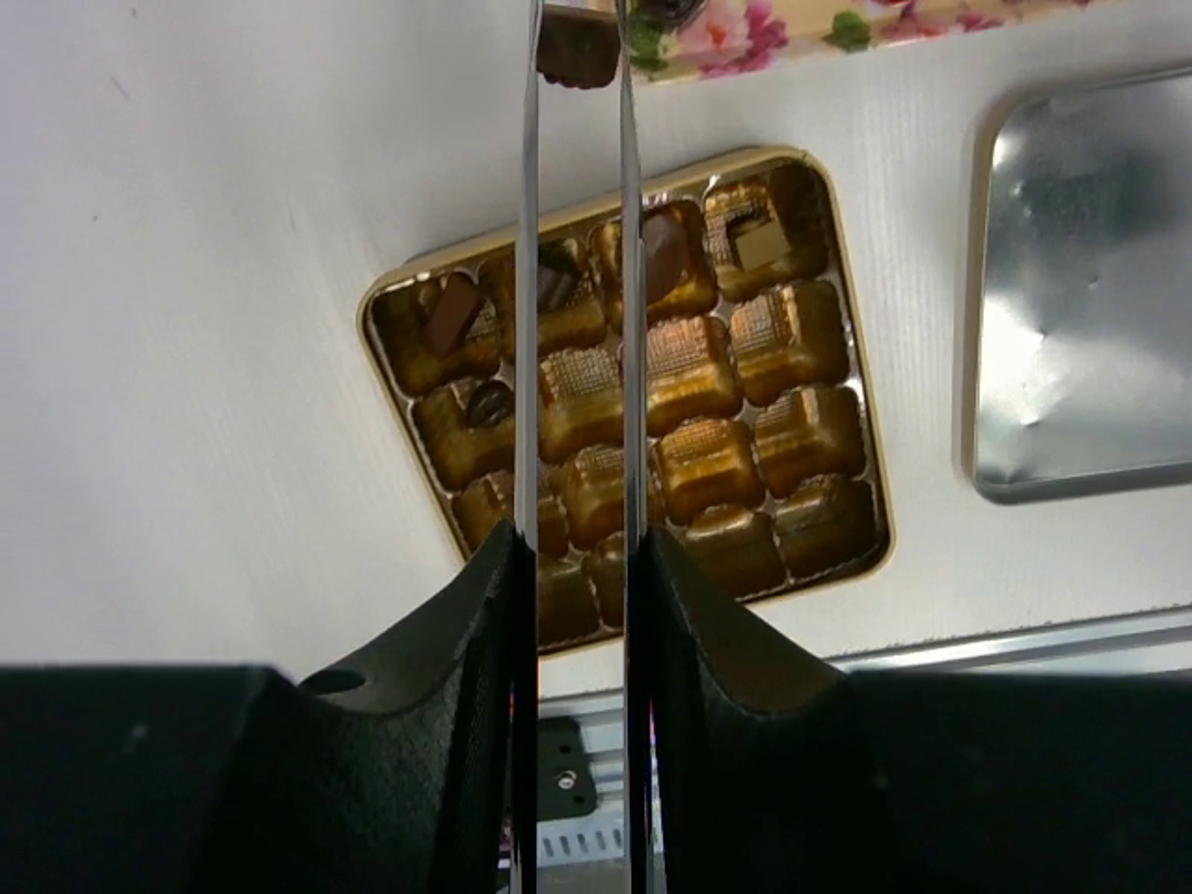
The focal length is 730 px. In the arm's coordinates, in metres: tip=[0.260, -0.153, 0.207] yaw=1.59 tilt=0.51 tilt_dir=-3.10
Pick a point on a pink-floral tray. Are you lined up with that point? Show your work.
Pink-floral tray: pixel (734, 36)
Spot straight below the gripper: (588, 346)
Offset right in the image: about 0.056 m
Offset up in the image: about 0.121 m
Image right, in the arm's axes = (cos(yaw), sin(yaw)) = (cos(1.59), sin(1.59)) = (-0.019, 1.000)
Image up, in the arm's axes = (-sin(yaw), cos(yaw)) = (-1.000, -0.019)
Move = offset right * image right + offset up * image up = 0.056 * (-0.019, 1.000) + 0.121 * (-1.000, -0.019) = (-0.122, 0.054) m
New position = tip + move = (0.260, -0.153) + (-0.122, 0.054) = (0.138, -0.099) m
Length of the move = sqrt((-0.122)^2 + 0.054^2) = 0.133 m
Lined up (within 0.02 m)? 0.133 >= 0.02, so no
